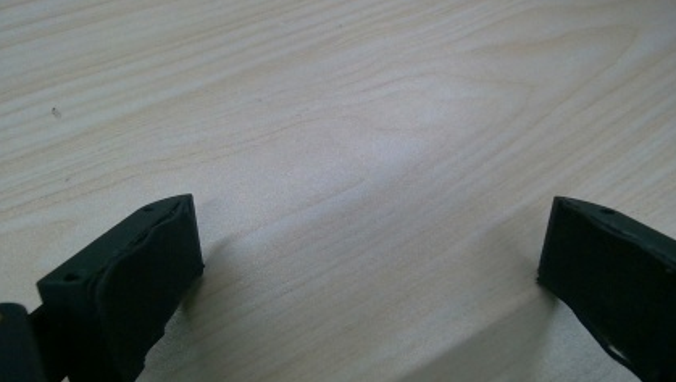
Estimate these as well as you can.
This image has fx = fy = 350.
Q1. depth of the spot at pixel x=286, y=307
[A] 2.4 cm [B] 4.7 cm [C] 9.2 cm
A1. C

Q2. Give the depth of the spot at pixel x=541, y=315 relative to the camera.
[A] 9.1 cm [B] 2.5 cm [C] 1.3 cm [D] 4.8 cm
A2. A

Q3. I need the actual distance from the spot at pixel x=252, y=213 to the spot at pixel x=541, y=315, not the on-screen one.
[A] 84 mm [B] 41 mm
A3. A

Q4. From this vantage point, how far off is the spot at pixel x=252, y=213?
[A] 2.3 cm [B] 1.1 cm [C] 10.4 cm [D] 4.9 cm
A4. C

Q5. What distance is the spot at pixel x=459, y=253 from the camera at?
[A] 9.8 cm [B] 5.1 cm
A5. A

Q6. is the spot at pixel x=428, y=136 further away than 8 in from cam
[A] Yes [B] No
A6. B

